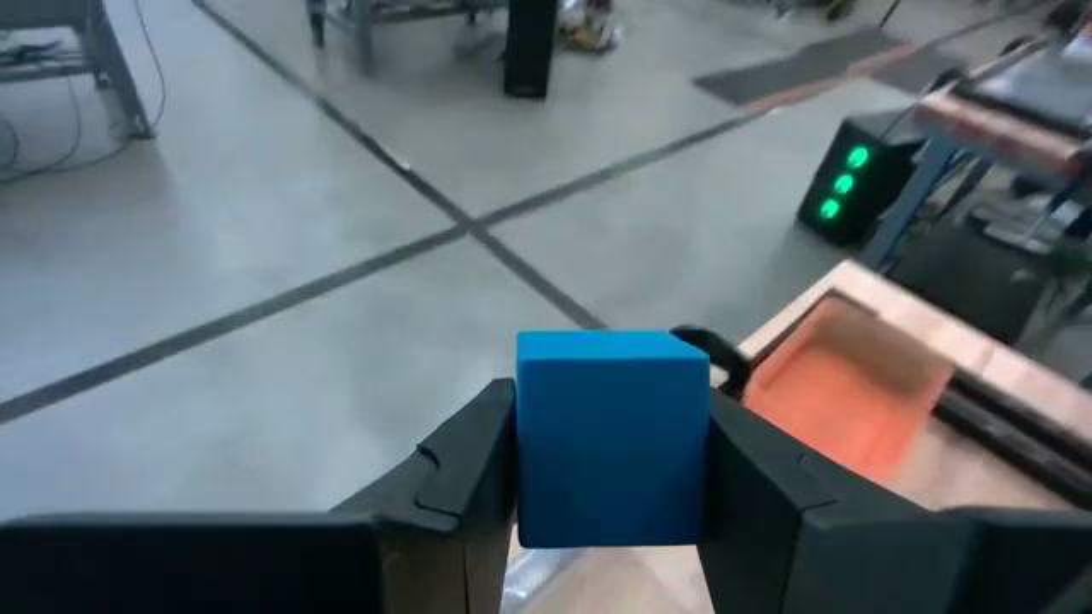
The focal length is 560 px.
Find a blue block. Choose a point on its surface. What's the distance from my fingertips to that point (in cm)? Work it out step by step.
Where the fingertips would meet: pixel (600, 408), depth: about 11.0 cm
Blue block: pixel (609, 434), depth: about 8.6 cm
Ahead = object depth - fingertip depth = 8.6 - 11.0 = -2.4 cm
Right of the fingertips: about -0.1 cm
Down from the fingertips: about 0.0 cm
Straight-line distance = sqrt(ahead^2 + right^2 + down^2) = sqrt((-2.4)^2 + (-0.1)^2 + 0.0^2) = 2.4 cm
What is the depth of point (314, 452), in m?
1.408
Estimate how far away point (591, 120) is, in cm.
307.2
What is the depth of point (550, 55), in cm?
308.3
